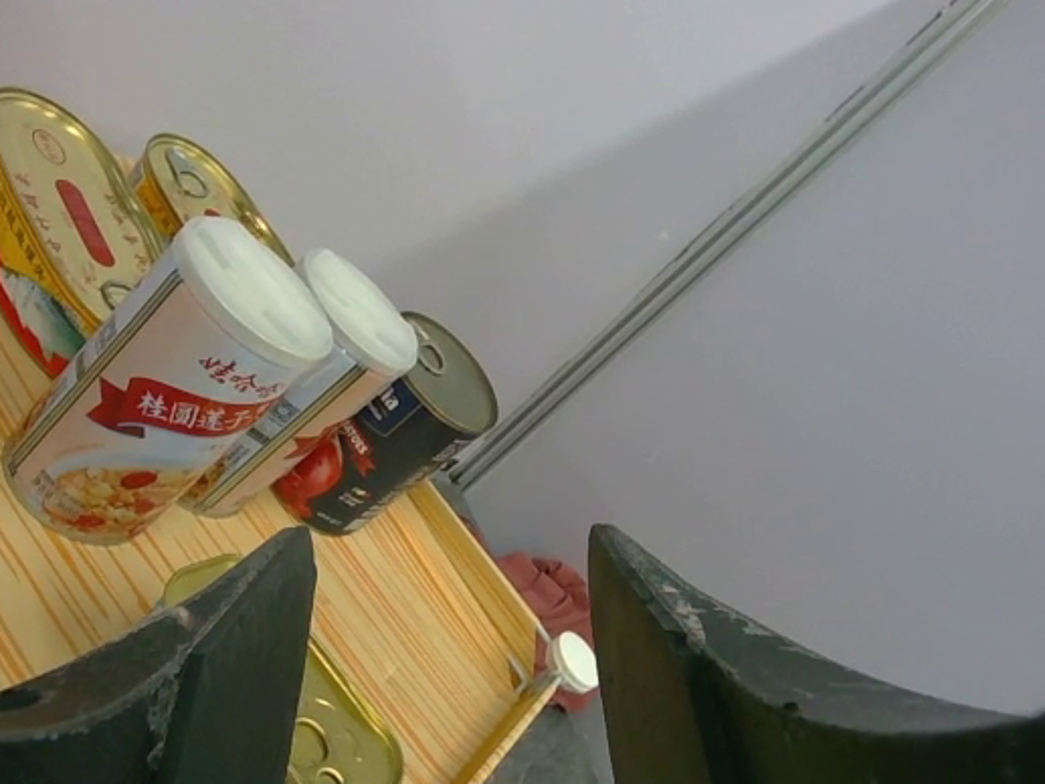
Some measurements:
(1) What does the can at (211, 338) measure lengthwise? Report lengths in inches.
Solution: ~5.2 in
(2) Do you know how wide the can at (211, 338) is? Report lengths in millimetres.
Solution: ~60 mm
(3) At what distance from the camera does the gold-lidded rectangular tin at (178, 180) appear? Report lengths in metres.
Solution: ~0.439 m
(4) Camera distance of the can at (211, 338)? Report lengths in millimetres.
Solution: ~257 mm
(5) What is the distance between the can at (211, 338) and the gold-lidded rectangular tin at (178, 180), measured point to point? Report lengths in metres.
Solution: ~0.226 m
